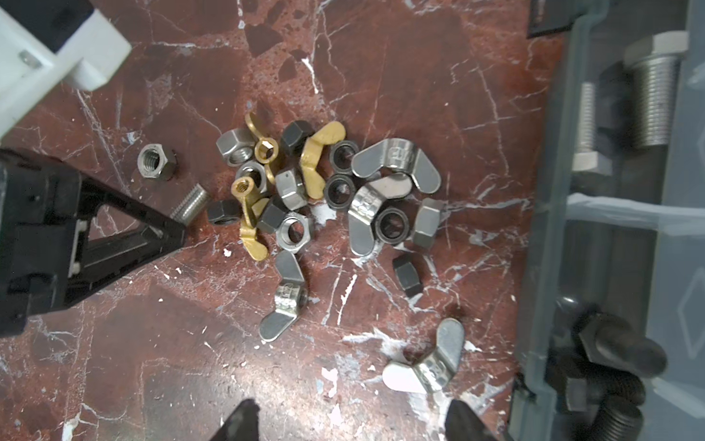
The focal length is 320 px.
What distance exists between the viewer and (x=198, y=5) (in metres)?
0.258

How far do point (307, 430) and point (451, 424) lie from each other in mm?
154

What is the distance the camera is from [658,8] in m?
0.182

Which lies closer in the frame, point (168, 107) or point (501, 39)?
point (501, 39)

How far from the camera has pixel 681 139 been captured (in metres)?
0.165

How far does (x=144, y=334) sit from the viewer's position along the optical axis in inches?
9.62

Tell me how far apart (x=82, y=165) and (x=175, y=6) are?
144mm

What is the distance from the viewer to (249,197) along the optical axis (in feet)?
0.679

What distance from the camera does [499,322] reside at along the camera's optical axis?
7.51 inches

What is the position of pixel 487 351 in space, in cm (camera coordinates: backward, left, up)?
(-19.0, -7.9, -7.2)

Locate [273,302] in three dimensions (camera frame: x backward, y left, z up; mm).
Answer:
(-223, 54, -53)

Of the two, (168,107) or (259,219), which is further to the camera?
(168,107)

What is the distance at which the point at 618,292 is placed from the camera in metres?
0.176

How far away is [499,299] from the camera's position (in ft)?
0.629

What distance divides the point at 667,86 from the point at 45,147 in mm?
442

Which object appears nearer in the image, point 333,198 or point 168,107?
point 333,198

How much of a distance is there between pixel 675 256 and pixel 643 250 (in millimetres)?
17
